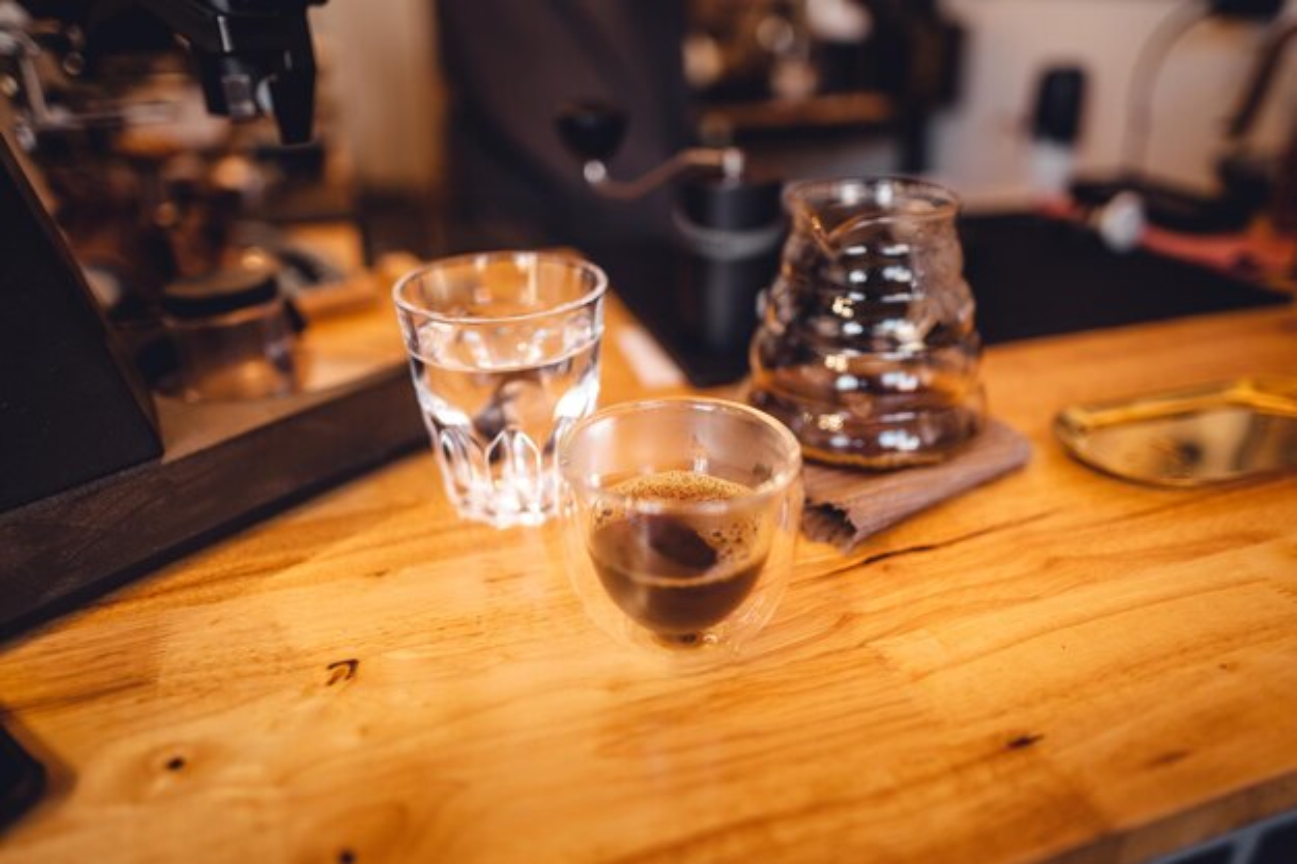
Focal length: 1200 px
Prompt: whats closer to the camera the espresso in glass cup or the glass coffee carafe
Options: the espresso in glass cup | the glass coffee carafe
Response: the espresso in glass cup

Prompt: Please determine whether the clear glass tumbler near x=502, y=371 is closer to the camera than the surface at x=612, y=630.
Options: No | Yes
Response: No

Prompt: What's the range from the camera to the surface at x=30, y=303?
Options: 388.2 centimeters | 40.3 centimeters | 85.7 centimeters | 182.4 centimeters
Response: 40.3 centimeters

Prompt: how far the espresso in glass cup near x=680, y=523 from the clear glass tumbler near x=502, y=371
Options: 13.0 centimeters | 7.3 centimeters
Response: 13.0 centimeters

